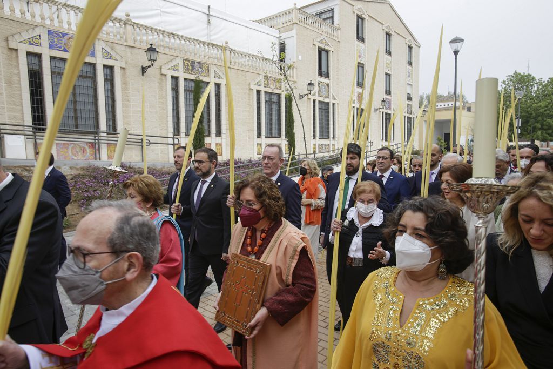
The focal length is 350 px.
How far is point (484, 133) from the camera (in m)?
1.083
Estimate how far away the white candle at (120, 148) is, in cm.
355.3
